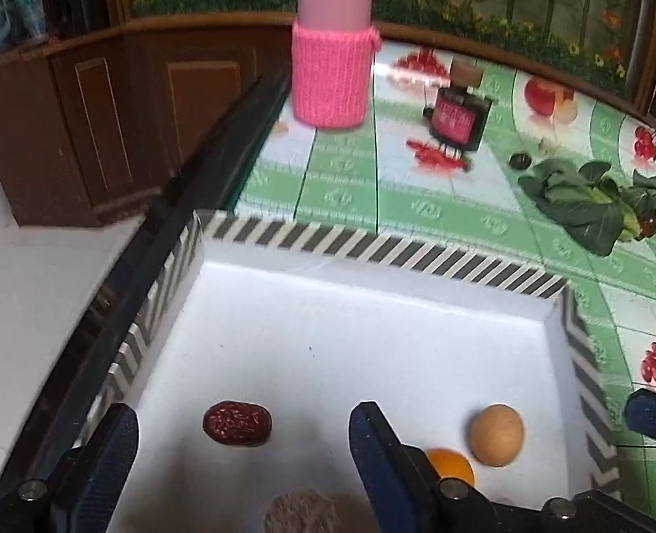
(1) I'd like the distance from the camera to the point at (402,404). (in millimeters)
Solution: 183
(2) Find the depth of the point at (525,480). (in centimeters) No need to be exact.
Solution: 16
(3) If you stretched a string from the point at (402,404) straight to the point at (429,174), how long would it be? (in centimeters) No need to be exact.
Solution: 23
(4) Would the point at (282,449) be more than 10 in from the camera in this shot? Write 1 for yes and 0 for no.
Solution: 0
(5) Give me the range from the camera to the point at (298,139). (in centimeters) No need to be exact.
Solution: 37
